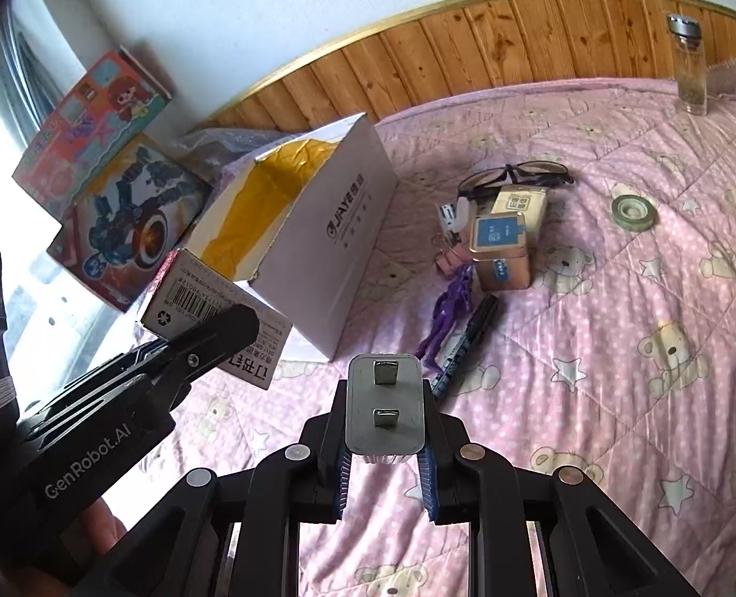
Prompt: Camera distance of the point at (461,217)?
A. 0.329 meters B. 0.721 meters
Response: A. 0.329 meters

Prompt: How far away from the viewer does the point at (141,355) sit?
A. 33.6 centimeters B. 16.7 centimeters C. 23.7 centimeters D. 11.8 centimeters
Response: D. 11.8 centimeters

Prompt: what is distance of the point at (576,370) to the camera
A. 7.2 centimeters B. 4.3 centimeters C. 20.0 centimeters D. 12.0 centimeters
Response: C. 20.0 centimeters

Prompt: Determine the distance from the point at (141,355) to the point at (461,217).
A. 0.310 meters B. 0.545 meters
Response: A. 0.310 meters

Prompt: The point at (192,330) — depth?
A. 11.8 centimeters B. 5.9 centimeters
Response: A. 11.8 centimeters

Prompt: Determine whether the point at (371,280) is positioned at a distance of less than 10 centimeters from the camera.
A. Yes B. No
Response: B. No

